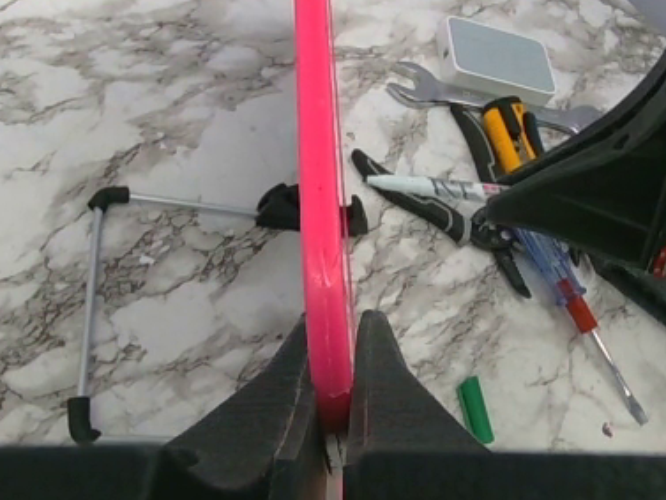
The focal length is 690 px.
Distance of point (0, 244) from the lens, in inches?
15.4 in or so.
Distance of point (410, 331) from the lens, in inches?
17.7 in or so.
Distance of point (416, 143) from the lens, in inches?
21.1 in or so.
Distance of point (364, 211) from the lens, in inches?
19.2 in or so.
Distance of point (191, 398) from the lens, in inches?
15.1 in or so.
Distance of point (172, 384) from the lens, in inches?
15.0 in or so.
